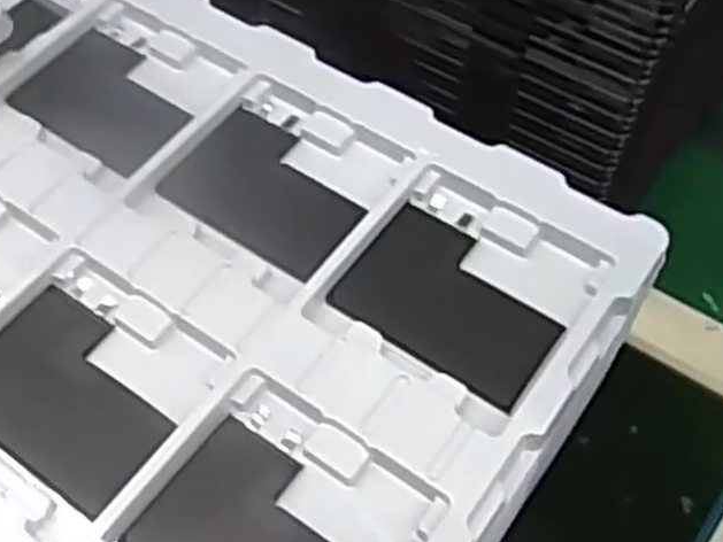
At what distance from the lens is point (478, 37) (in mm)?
437

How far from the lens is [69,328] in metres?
0.376

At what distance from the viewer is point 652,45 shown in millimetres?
392

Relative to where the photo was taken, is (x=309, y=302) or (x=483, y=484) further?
(x=309, y=302)

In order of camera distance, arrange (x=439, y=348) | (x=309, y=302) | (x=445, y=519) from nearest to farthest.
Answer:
(x=445, y=519), (x=309, y=302), (x=439, y=348)

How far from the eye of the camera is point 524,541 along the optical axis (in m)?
0.429

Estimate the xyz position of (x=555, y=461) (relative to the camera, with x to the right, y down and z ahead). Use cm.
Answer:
(9.5, 9.4, 45.8)

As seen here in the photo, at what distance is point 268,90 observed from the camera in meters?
0.452

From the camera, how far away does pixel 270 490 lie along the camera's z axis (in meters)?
0.340

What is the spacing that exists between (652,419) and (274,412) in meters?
0.214

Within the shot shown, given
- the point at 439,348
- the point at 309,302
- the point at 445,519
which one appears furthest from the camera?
the point at 439,348

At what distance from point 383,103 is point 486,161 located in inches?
2.30

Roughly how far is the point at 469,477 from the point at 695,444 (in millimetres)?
183

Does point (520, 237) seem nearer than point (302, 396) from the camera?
No

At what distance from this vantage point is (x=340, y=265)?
390 mm

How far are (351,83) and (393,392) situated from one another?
0.167m

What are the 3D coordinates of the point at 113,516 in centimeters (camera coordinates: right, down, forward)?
(-9.0, 8.9, 32.9)

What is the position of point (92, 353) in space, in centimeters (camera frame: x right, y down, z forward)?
(-11.1, 3.4, 37.1)

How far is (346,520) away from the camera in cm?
33.5

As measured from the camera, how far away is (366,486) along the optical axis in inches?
13.54

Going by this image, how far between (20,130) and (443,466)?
0.845ft

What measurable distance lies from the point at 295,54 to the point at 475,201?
0.122 m

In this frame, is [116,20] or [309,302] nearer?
[309,302]
